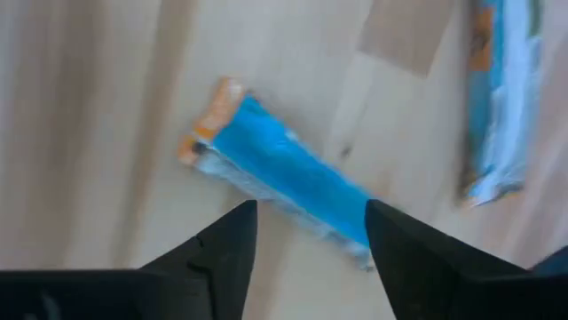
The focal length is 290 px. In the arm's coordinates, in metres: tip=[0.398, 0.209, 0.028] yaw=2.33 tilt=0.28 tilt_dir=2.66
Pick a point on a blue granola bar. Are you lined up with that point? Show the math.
Blue granola bar: pixel (280, 173)
Where the gripper would land: (295, 189)
Error right in the image ≈ -0.007 m
Error up in the image ≈ 0.008 m
Image right, in the arm's axes = (cos(yaw), sin(yaw)) = (cos(2.33), sin(2.33)) = (-0.688, 0.725)
Image up, in the arm's axes = (-sin(yaw), cos(yaw)) = (-0.725, -0.688)
Move = error right × image right + error up × image up = -0.007 × (-0.688, 0.725) + 0.008 × (-0.725, -0.688) = (-0.001, -0.011) m
Goal = tip + move = (0.398, 0.209) + (-0.001, -0.011) = (0.397, 0.198) m
Distance to move = √((-0.001)² + (-0.011)²) = 0.011 m
Lined up (within 0.02 m)? 0.011 < 0.02, so yes
